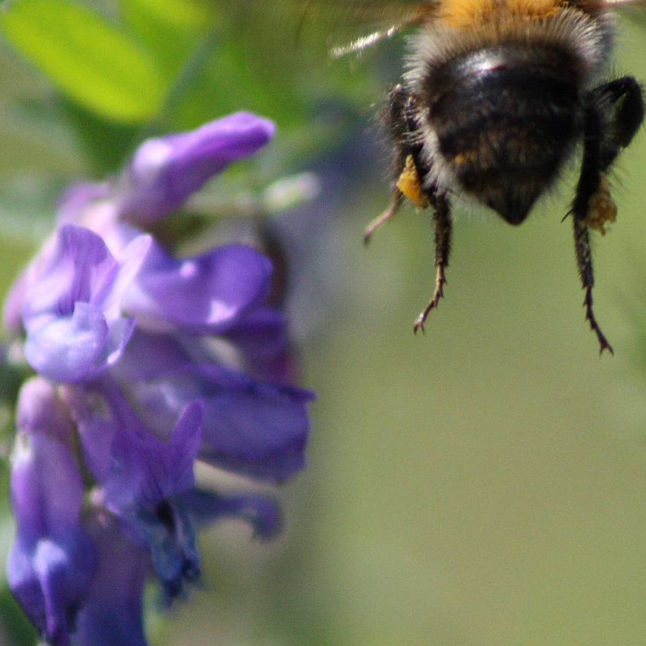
Input: Guess how far the purple flower cluster seen at [142, 393] is from the lens. No need to be exact.
Output: The purple flower cluster seen at [142, 393] sits about 4 inches away.
Input: How much distance separates the camera from the bumblebee seen at [501, 78]? No need to be exact.
Output: About 4 inches.
